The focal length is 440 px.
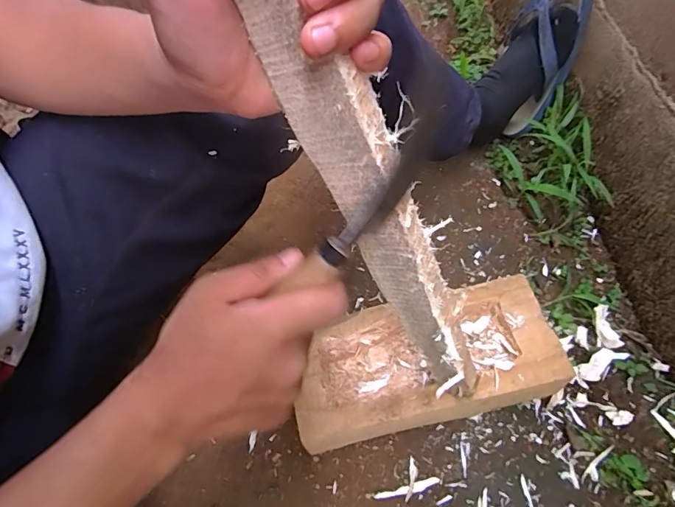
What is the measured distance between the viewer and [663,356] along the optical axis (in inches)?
17.82

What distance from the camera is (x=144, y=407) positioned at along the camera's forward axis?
23.1 cm

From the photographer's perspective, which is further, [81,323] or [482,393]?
[482,393]

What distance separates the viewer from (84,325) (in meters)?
0.332

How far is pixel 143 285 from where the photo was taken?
0.351 metres

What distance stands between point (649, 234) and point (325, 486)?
420 millimetres

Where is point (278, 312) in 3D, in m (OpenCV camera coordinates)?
(-0.032, 0.032, 0.239)

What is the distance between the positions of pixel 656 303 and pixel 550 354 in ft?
0.465

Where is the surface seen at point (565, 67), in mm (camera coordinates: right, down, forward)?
(309, -252, 594)

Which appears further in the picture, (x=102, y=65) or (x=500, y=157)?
(x=500, y=157)

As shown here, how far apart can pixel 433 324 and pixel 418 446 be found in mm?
179

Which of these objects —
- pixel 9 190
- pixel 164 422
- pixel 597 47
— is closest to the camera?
pixel 164 422

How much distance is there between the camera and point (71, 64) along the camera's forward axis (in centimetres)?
25.5

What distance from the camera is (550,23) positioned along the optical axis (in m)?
0.558

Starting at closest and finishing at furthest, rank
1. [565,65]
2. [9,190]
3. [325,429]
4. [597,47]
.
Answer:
[9,190] → [325,429] → [597,47] → [565,65]

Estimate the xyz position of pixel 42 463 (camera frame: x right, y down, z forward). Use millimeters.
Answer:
(-145, 103, 216)

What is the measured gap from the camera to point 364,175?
0.786 ft

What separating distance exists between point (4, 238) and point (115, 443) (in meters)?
0.166

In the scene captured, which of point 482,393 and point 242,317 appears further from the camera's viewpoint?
point 482,393

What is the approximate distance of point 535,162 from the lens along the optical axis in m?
0.619

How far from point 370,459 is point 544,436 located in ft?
0.581

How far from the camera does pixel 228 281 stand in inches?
9.87

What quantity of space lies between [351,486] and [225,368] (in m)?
0.258
